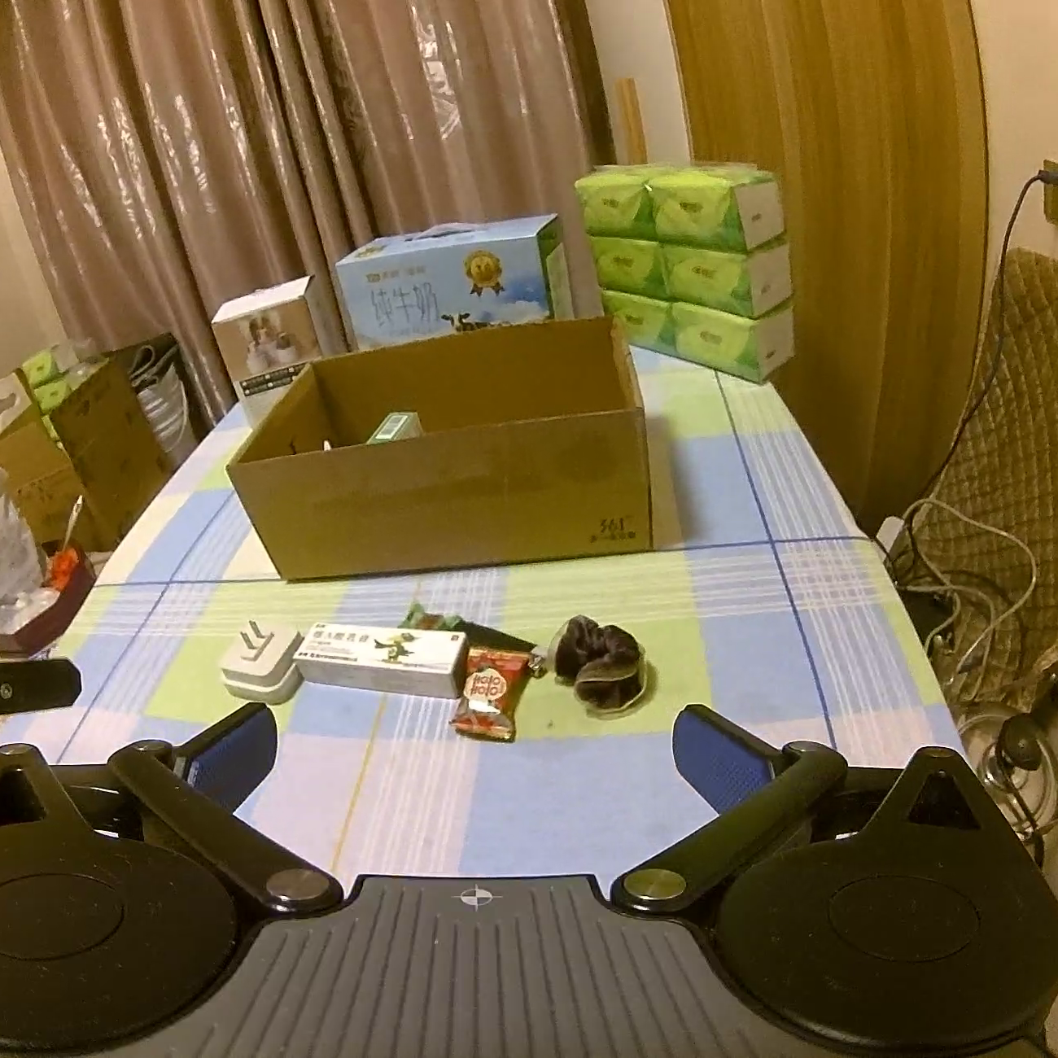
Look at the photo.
> From this photo, how wide is the ointment box located at column 343, row 655? Give it in centimeters.
4.5 centimeters
> The cardboard box located at column 528, row 465 to the ointment box located at column 343, row 655, how far? Give it in centimeters.
19.0 centimeters
> So how far away from us is the cardboard box located at column 528, row 465 in this picture? Give it in centimeters.
43.6 centimeters
